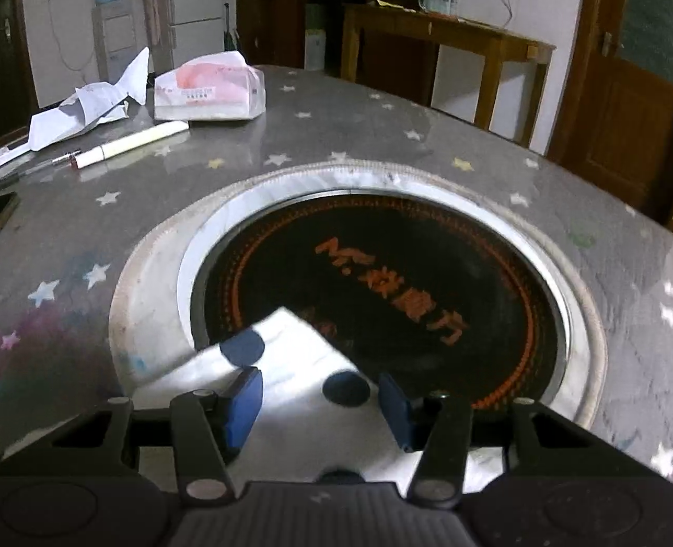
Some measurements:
Input: What's the camera's distance to point (26, 113)?
Output: Looks like 241.0 cm.
Input: Report the depth value at point (66, 333).
Output: 18.8 cm or so.
Input: Next, the distance between point (66, 333) and point (26, 113).
Output: Best guess: 371.0 cm.
